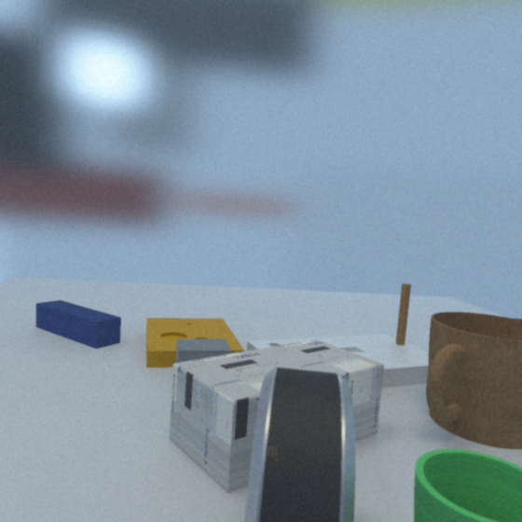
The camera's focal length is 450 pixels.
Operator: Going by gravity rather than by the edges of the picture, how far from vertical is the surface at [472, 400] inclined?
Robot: 6 degrees.
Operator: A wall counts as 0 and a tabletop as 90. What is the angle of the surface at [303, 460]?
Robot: 38 degrees.
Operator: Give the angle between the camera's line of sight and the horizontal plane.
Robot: 6 degrees.
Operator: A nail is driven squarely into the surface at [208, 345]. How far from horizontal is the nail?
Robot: 90 degrees.
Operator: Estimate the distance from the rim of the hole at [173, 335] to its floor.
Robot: 0.4 cm.
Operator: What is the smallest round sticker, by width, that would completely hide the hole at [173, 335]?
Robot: 2.7 cm.
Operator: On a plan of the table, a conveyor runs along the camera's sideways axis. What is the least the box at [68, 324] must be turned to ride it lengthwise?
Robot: 34 degrees.
